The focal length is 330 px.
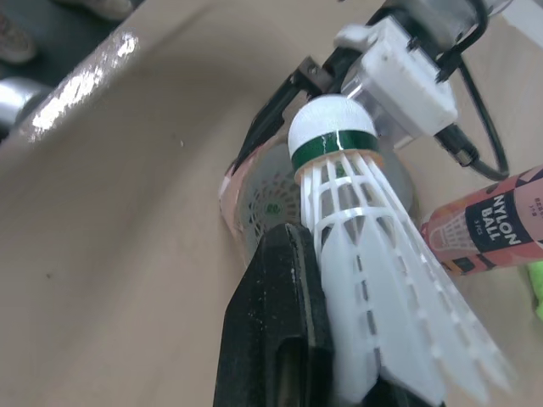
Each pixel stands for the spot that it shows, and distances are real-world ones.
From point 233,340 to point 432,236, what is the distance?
10.67 inches

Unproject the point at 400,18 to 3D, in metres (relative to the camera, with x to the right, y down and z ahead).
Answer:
(0.069, -0.100, 0.178)

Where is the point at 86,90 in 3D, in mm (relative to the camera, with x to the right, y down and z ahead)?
(-134, -82, 239)

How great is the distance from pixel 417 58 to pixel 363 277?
0.390 ft

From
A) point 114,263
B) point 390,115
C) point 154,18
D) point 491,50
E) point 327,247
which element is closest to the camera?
point 327,247

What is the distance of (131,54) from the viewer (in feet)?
0.853

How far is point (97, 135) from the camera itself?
0.231 m

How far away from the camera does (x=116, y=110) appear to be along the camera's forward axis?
0.241 m

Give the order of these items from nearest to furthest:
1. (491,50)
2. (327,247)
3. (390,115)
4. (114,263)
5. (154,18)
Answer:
(327,247)
(390,115)
(114,263)
(154,18)
(491,50)

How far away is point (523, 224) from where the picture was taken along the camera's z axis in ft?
0.722

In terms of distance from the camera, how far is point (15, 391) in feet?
0.568

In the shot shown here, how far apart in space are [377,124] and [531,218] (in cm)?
14.9

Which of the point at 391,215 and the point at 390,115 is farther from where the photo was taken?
the point at 390,115

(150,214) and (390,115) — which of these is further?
(150,214)

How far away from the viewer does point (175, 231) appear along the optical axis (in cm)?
22.8

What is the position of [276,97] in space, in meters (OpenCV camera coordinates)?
(0.002, -0.062, 0.194)

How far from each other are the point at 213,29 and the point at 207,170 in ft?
0.452

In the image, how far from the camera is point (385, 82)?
129 millimetres

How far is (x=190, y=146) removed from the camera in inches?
9.91

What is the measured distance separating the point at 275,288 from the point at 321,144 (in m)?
0.039

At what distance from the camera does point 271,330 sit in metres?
0.058

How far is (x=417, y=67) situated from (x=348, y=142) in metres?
0.075

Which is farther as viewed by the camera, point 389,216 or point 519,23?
point 519,23
